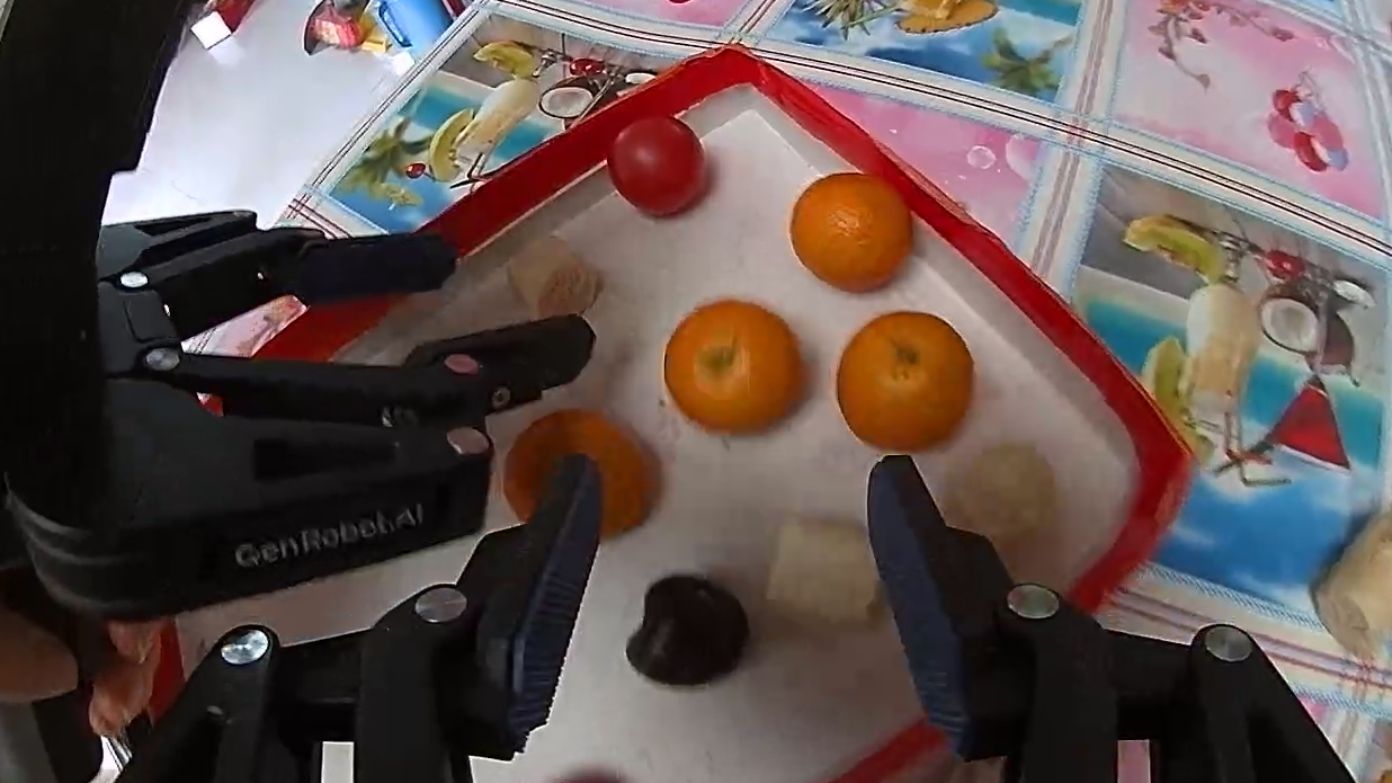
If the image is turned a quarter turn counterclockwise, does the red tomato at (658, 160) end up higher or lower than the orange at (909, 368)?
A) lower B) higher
A
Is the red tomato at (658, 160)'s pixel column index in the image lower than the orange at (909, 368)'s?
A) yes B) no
A
